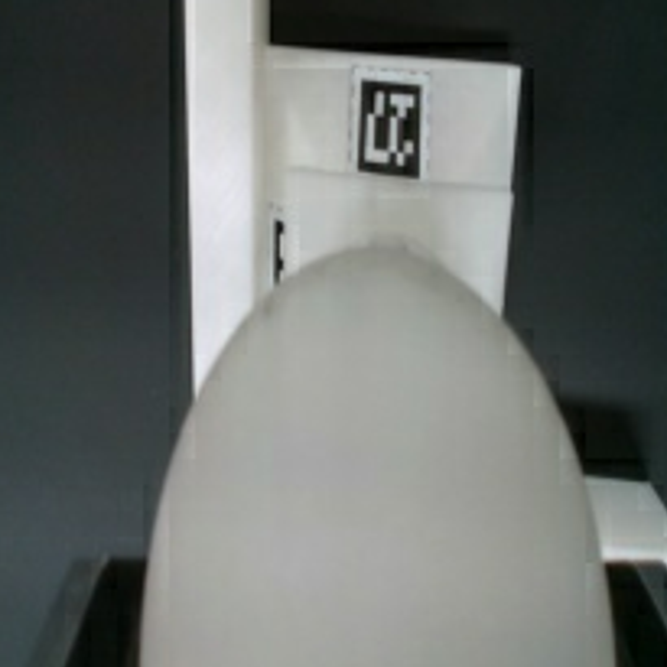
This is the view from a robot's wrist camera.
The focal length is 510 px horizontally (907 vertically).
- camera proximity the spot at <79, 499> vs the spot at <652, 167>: the spot at <652, 167>
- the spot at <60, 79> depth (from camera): 19.1 centimetres
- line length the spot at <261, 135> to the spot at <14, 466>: 14.2 centimetres
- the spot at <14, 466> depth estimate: 22.2 centimetres
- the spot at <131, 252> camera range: 20.1 centimetres
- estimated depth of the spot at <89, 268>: 20.3 centimetres
